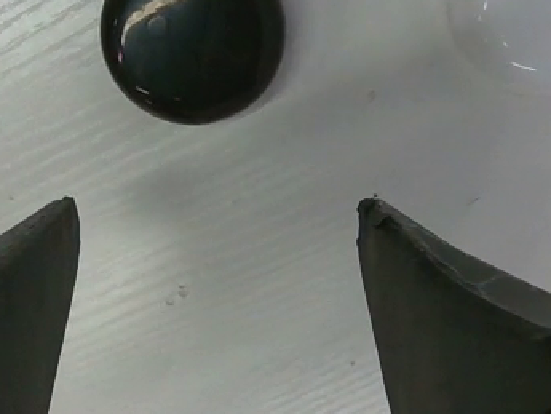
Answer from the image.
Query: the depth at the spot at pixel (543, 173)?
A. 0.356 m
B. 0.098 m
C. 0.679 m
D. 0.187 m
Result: D
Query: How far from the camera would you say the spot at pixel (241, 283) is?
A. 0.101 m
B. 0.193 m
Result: B
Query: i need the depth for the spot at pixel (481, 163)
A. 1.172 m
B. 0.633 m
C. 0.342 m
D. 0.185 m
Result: D
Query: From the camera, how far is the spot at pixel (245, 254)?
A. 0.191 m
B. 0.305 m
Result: A
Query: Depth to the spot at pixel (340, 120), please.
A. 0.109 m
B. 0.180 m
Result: B
